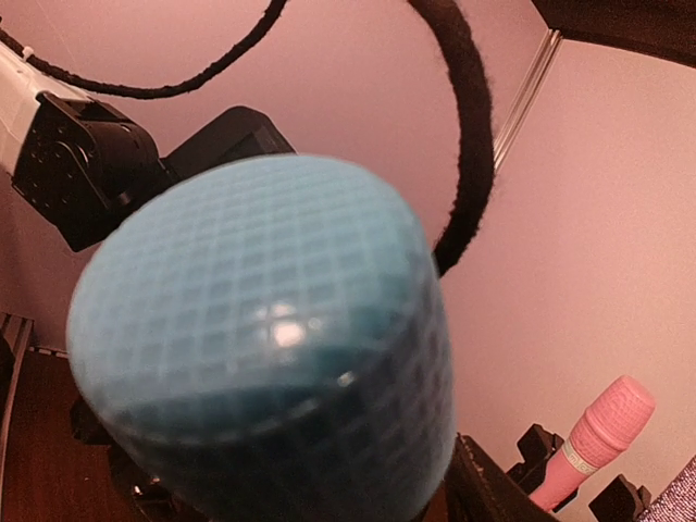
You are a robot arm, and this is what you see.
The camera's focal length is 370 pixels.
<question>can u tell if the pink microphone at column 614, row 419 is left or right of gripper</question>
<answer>That's right.</answer>
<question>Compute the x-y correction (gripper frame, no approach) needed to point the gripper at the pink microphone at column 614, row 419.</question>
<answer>Go 16.8 centimeters right and 8.1 centimeters down.</answer>
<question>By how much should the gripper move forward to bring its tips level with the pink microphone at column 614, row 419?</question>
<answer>Close to 6.3 centimeters.</answer>
